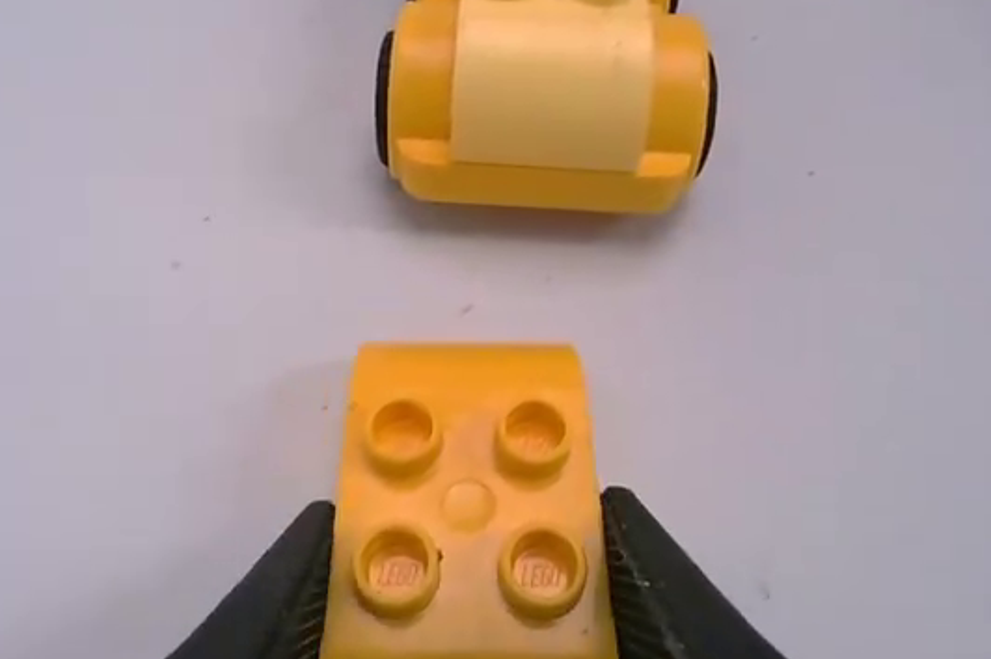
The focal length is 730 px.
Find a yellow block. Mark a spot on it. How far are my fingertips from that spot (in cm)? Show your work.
Where the fingertips would meet: pixel (466, 537), depth ~ 9.5 cm
Yellow block: pixel (470, 581), depth ~ 8.2 cm
Ahead = object depth - fingertip depth = 8.2 - 9.5 = -1.3 cm
Right of the fingertips ~ 0.0 cm
Down from the fingertips ~ 0.0 cm
Straight-line distance = sqrt(ahead**2 + right**2 + down**2) = sqrt((-1.3)**2 + 0.0**2 + 0.0**2) = 1.3 cm
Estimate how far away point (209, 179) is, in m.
0.148
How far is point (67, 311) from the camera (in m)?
0.127
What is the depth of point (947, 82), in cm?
17.5
